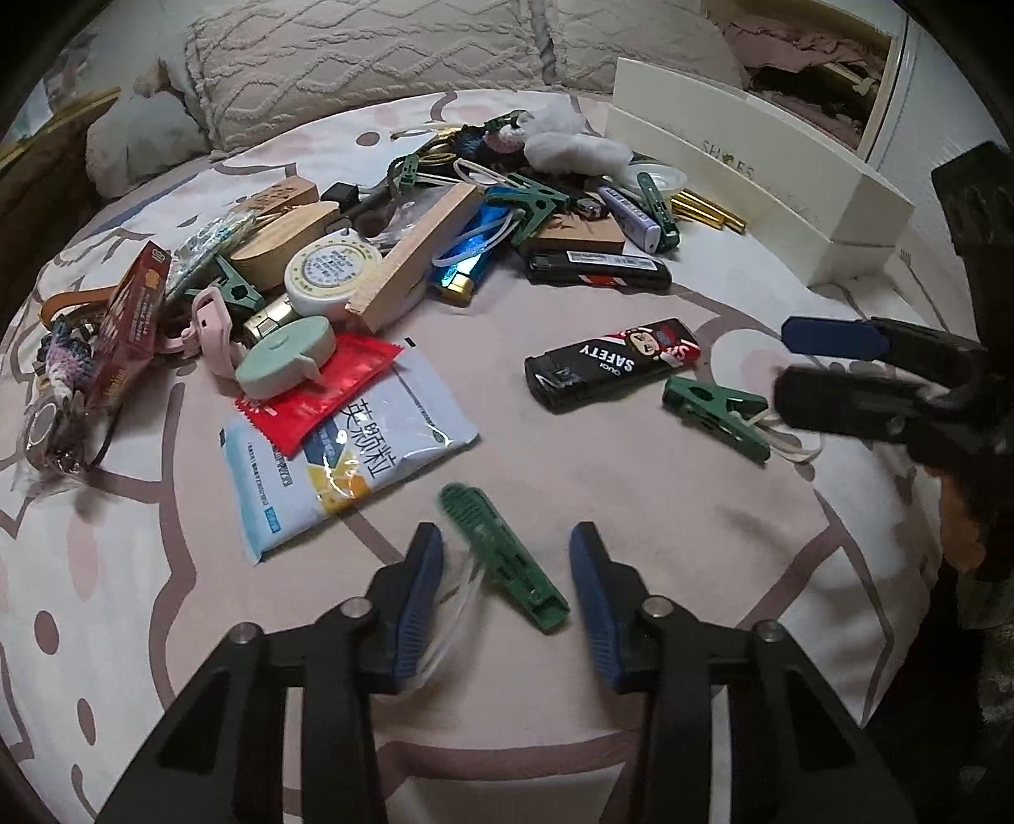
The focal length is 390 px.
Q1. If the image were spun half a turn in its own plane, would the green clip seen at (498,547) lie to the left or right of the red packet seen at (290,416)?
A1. left

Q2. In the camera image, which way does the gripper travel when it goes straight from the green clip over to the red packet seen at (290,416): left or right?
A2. left

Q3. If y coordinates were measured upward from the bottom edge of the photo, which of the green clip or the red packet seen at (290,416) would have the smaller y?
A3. the green clip

